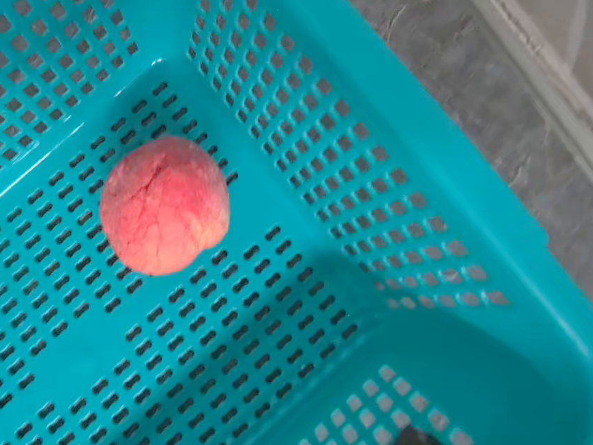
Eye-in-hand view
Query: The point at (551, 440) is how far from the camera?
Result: About 0.192 m
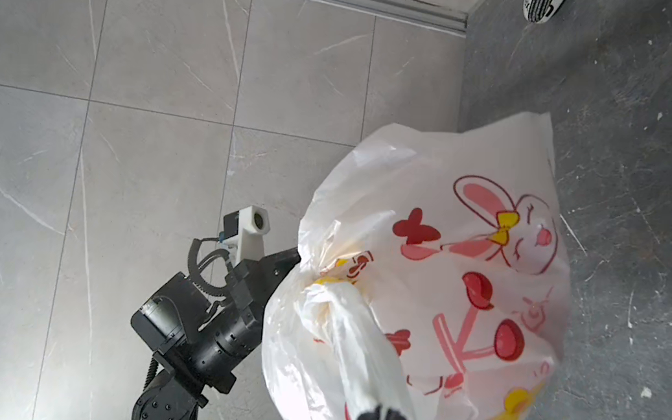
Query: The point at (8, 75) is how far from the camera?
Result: About 0.817 m
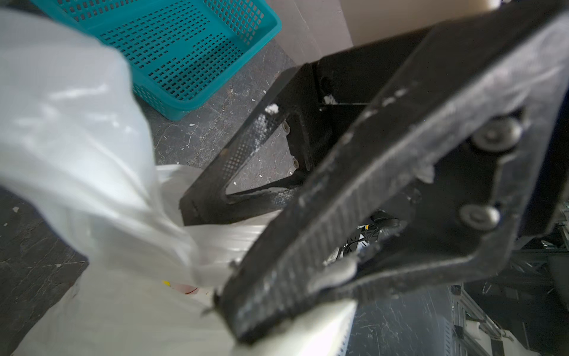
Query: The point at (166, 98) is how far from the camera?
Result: About 0.263 m
